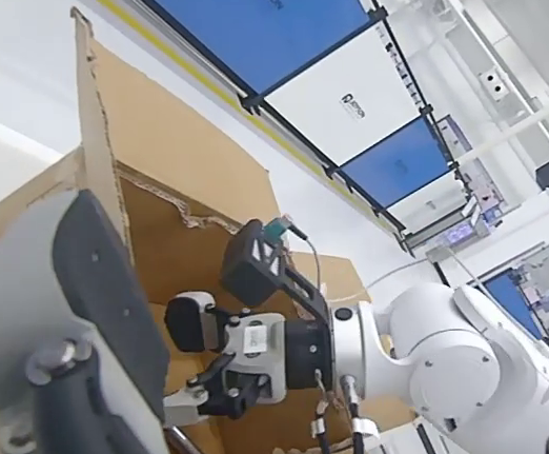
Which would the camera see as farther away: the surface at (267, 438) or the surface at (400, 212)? the surface at (400, 212)
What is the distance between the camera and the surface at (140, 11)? 2.72 meters
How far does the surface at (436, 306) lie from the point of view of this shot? 0.40 meters
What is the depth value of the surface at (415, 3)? 6.82 meters
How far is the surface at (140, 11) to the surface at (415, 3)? 5.32 meters
